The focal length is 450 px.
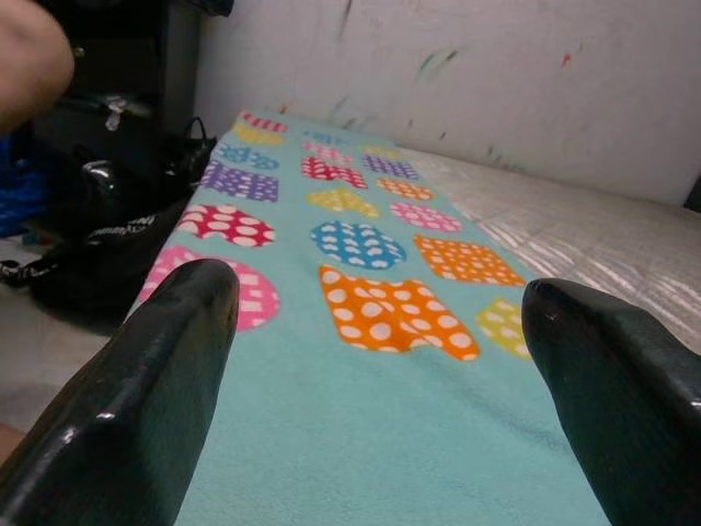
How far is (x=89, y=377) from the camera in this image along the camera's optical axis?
59 mm

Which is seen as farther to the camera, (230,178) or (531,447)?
(230,178)

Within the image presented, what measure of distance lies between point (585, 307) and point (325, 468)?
0.21 meters

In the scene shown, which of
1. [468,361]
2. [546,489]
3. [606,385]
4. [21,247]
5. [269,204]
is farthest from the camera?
[21,247]

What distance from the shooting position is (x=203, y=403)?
0.08m

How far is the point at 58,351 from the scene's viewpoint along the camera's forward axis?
838mm

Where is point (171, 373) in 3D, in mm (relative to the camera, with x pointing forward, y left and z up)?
(65, 27, -16)

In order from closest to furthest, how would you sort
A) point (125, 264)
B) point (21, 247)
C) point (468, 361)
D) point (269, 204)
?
point (468, 361) < point (269, 204) < point (125, 264) < point (21, 247)

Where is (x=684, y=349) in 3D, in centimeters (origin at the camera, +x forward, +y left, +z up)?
(6.5, -4.8, -1.2)

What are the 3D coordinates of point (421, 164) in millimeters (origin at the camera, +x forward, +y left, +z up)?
(1212, -177, 267)

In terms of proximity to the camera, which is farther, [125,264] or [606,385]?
[125,264]

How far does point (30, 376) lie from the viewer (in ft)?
2.56

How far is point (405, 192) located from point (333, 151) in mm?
239

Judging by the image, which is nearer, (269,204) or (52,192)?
(269,204)

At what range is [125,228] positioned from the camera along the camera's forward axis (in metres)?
0.87

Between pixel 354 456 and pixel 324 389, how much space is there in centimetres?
5.6

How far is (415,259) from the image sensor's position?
22.74 inches

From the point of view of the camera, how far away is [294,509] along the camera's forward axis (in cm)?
22.2

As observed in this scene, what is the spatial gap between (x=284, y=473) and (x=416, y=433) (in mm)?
92

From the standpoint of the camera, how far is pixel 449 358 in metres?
0.38

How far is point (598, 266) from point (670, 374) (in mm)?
779

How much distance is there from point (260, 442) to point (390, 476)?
0.250ft

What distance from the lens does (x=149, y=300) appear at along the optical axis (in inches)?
3.11
